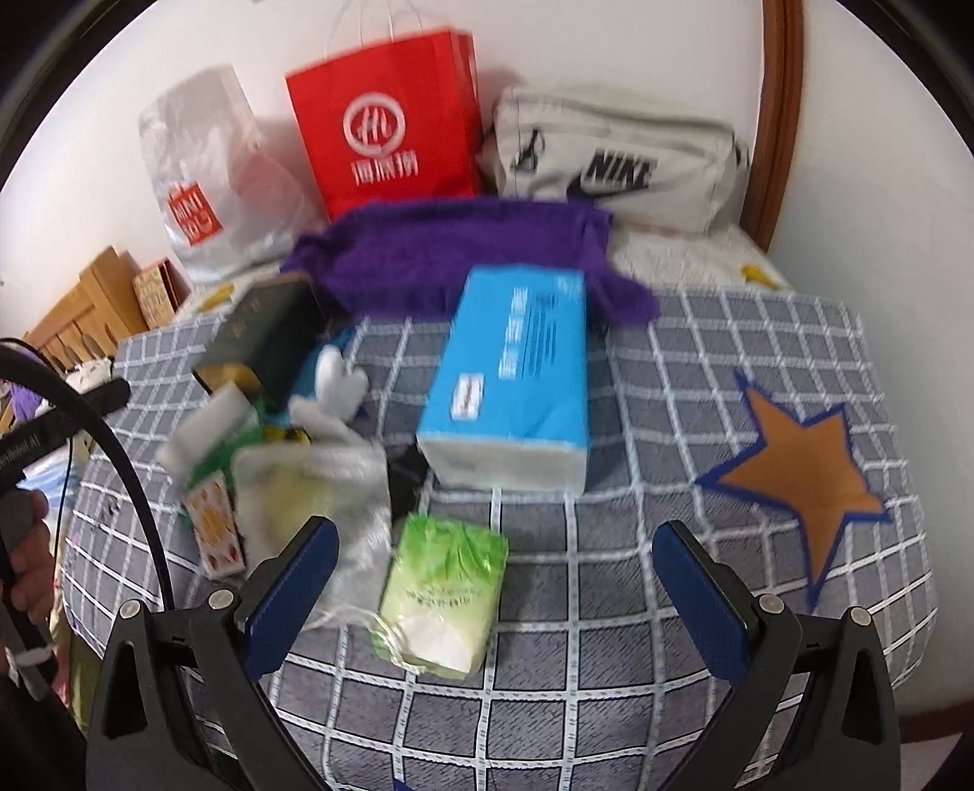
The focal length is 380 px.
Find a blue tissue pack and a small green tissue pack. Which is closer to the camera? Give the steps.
Blue tissue pack: at (512, 378), depth ≈ 20.1 cm
Small green tissue pack: at (442, 591), depth ≈ 16.5 cm
Compare the depths: 16.5 < 20.1
Closer to the camera: small green tissue pack
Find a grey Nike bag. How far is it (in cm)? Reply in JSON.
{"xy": [615, 159], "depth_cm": 36.3}
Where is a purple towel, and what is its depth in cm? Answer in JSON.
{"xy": [463, 250], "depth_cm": 39.6}
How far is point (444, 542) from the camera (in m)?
0.179
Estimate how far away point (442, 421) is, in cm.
19.2
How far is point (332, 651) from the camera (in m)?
0.170
